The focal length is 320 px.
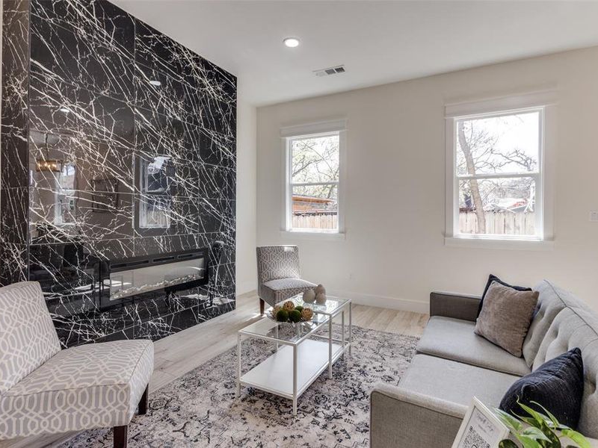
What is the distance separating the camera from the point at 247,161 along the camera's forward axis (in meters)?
5.05

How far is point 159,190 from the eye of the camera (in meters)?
3.18

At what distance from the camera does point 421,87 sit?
406cm

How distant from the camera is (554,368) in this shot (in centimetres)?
115

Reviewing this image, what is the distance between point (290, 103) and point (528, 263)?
12.3ft

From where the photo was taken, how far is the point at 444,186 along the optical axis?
394cm

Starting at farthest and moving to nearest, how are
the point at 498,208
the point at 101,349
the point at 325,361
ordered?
1. the point at 498,208
2. the point at 325,361
3. the point at 101,349

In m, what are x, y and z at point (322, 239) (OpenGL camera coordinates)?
(0.34, -0.22, -4.71)

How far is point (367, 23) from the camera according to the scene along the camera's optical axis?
294 centimetres

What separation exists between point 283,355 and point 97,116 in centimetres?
246

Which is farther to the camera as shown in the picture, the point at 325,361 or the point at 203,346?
the point at 203,346

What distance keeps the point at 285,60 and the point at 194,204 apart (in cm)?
190

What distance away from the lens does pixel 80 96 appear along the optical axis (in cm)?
251

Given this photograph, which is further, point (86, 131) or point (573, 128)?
point (573, 128)

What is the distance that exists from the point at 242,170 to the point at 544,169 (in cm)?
377

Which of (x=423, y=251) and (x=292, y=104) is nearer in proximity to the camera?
(x=423, y=251)

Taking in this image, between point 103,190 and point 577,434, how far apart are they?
3.08m

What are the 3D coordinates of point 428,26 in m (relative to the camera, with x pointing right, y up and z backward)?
(1.18, 1.80, -2.98)

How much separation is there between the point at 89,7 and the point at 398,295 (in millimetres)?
4308

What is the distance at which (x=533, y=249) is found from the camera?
3.55m

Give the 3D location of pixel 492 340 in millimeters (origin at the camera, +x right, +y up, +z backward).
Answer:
(1210, -726, -2047)

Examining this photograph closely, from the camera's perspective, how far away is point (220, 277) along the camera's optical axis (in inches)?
155

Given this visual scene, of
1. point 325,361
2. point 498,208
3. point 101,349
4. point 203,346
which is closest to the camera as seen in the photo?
point 101,349
